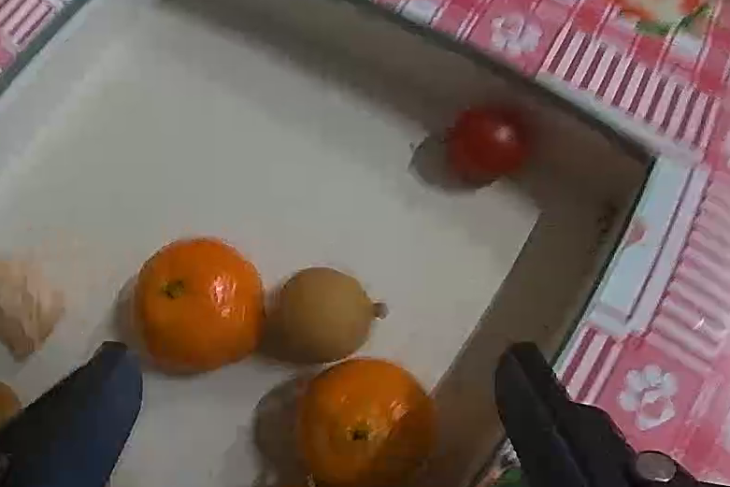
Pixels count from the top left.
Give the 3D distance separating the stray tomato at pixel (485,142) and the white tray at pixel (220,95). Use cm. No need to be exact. Estimated: 10 cm.
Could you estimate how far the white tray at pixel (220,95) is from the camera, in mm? Close to 210 mm.
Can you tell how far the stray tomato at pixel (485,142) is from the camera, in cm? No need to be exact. Around 16 cm.
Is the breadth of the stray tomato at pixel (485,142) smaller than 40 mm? yes
